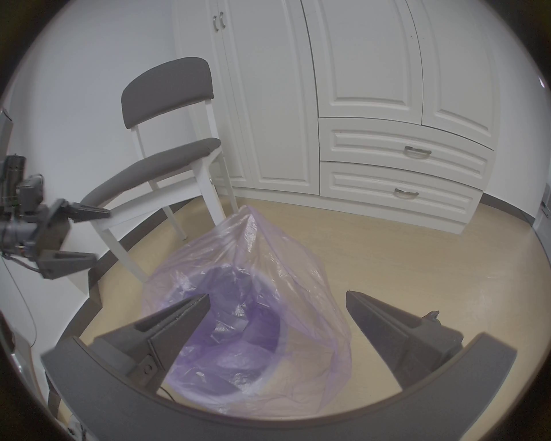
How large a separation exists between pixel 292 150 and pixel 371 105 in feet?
1.250

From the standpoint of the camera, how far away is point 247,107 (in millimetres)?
599

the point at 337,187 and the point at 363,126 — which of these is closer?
the point at 363,126

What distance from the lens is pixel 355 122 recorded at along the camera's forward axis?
451 mm

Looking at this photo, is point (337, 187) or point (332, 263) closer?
point (332, 263)

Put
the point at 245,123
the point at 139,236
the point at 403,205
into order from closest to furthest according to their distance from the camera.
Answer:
the point at 403,205
the point at 245,123
the point at 139,236

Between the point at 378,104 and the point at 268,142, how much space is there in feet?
1.633

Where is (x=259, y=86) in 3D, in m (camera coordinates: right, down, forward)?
(-0.067, -0.587, 0.512)

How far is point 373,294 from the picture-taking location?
383mm

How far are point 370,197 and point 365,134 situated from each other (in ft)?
0.904

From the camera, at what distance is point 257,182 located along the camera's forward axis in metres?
0.864

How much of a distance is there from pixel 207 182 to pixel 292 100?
516 millimetres

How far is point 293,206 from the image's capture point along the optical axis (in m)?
0.847

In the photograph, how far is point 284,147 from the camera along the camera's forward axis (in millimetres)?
655

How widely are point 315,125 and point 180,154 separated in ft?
1.730

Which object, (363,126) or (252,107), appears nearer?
(363,126)

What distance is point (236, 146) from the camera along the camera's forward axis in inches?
30.16

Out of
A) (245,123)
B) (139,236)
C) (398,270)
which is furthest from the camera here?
(139,236)

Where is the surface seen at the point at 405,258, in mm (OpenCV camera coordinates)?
(499, 142, 448)

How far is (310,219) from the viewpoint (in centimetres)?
72.8

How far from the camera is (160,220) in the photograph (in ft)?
3.024

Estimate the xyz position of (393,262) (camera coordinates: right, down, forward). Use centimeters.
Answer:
(43.5, 15.2, 45.1)

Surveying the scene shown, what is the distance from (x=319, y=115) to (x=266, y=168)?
1.249 feet
